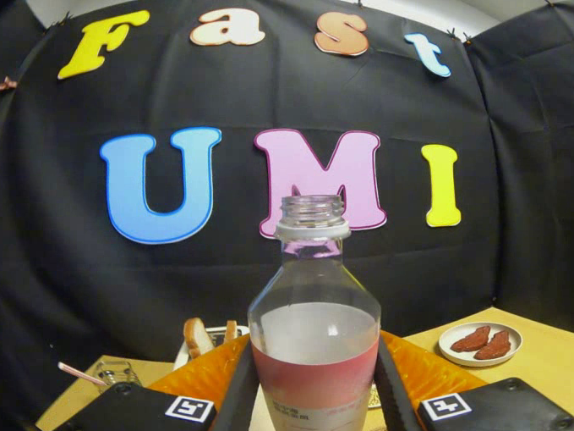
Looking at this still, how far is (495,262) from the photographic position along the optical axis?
0.854m

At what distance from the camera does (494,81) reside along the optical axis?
868 millimetres

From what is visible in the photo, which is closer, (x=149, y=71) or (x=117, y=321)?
(x=117, y=321)

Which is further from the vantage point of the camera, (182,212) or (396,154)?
(396,154)

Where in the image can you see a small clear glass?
(116,373)

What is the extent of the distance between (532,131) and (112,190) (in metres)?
1.453

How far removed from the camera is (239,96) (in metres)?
0.660

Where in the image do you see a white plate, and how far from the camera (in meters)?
(480,343), 0.443 meters

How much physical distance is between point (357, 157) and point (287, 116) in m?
0.226

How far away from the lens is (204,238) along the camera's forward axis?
0.611 metres

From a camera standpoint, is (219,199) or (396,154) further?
(396,154)

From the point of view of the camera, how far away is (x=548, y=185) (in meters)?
0.706

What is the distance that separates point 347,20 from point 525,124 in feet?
2.866

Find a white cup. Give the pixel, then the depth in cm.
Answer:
(260, 422), 26.9 cm

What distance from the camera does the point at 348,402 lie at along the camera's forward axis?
0.098 metres

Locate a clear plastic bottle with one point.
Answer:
(314, 328)

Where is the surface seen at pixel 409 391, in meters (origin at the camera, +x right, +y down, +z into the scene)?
(0.042, 0.075, 0.075)

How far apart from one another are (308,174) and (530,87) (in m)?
1.097

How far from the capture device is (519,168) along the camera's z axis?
2.692 feet

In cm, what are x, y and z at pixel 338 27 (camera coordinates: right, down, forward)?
(15.7, -78.6, 77.2)

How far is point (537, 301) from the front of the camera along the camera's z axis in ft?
2.338
